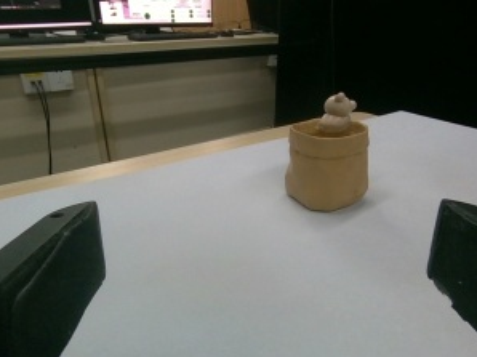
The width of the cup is 0.075 m.
